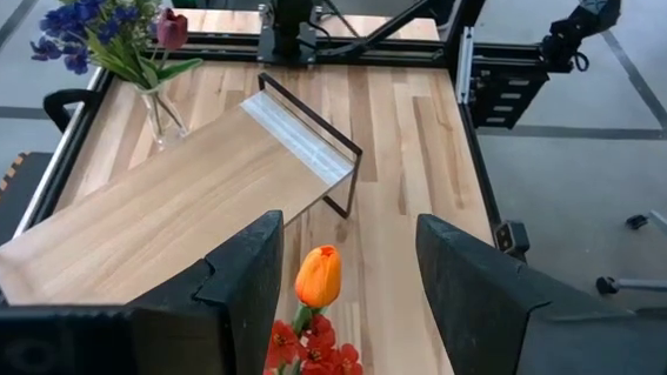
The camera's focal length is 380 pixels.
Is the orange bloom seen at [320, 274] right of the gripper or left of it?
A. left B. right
A
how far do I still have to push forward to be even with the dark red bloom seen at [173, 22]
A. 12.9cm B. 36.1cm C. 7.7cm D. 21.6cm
B
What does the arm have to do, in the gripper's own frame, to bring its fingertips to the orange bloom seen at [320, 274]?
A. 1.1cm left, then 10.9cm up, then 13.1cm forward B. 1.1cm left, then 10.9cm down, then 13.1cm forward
B
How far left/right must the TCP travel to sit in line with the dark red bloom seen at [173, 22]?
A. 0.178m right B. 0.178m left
B
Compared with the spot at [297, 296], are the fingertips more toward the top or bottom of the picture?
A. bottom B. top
B
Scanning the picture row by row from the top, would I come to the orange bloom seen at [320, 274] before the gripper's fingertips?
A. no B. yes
A
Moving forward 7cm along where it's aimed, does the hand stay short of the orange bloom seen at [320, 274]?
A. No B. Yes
B
